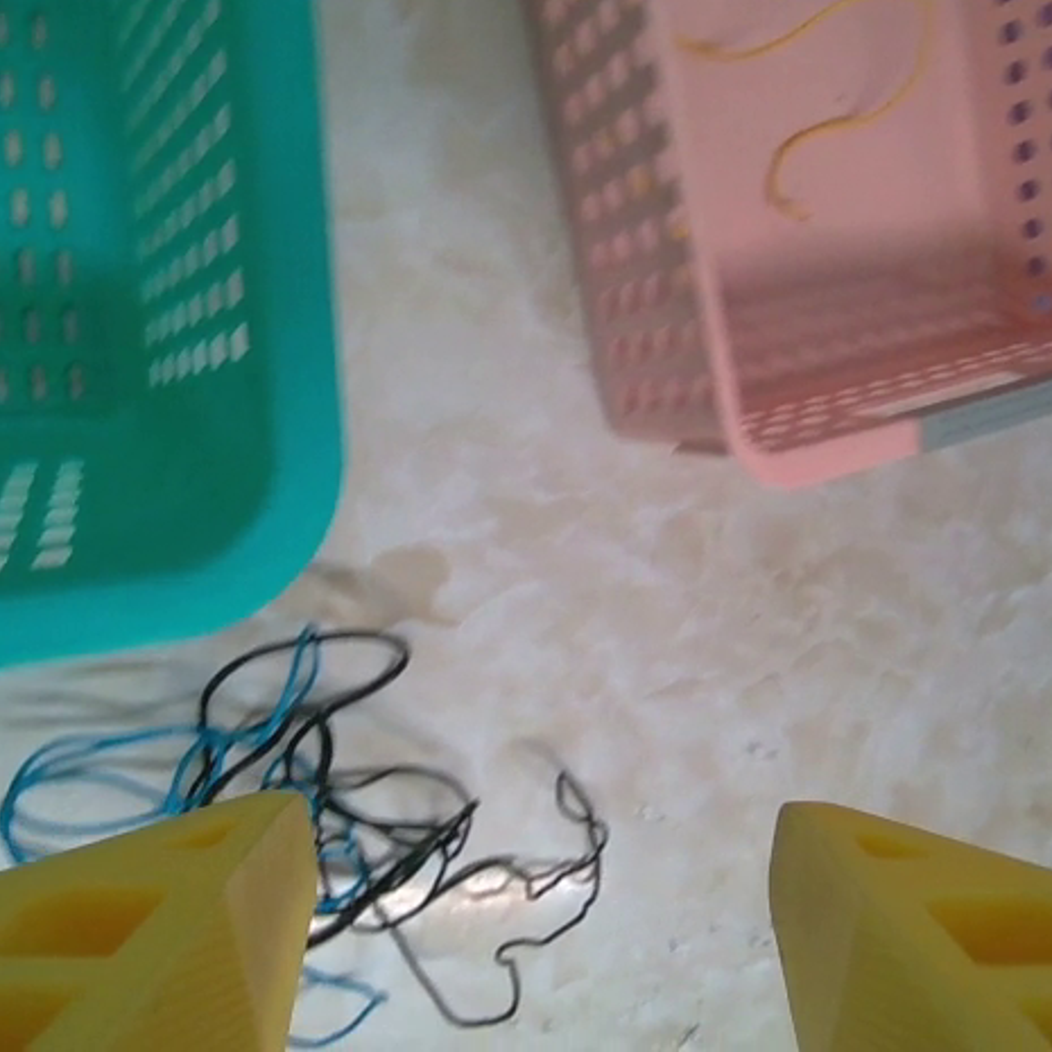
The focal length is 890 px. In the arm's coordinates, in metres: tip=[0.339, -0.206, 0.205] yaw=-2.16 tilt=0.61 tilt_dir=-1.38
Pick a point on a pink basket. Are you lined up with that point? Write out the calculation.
Pink basket: pixel (992, 261)
Spot straight below the gripper: (258, 609)
Error right in the picture ≈ 0.292 m
Error up in the picture ≈ 0.130 m
Picture right, in the arm's axes = (cos(yaw), sin(yaw)) = (cos(-2.16), sin(-2.16)) = (-0.556, -0.831)
Picture up, in the arm's axes = (-sin(yaw), cos(yaw)) = (0.831, -0.556)
Move = error right * picture right + error up * picture up = 0.292 * (-0.556, -0.831) + 0.130 * (0.831, -0.556) = (-0.054, -0.315) m
New position = tip + move = (0.339, -0.206) + (-0.054, -0.315) = (0.285, -0.521) m
Length of the move = sqrt((-0.054)^2 + (-0.315)^2) = 0.320 m
Lined up (within 0.02 m)? 0.320 >= 0.02, so no
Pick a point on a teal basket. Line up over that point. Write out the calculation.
Teal basket: pixel (87, 408)
Spot straight below the gripper: (258, 609)
Error right in the picture ≈ -0.046 m
Error up in the picture ≈ 0.057 m
Picture right, in the arm's axes = (cos(yaw), sin(yaw)) = (cos(-2.16), sin(-2.16)) = (-0.556, -0.831)
Picture up, in the arm's axes = (-sin(yaw), cos(yaw)) = (0.831, -0.556)
Move = error right * picture right + error up * picture up = -0.046 * (-0.556, -0.831) + 0.057 * (0.831, -0.556) = (0.073, 0.007) m
New position = tip + move = (0.339, -0.206) + (0.073, 0.007) = (0.412, -0.199) m
Length of the move = sqrt(0.073^2 + 0.007^2) = 0.073 m
Lined up before the move (within 0.02 m)? 0.073 >= 0.02, so no
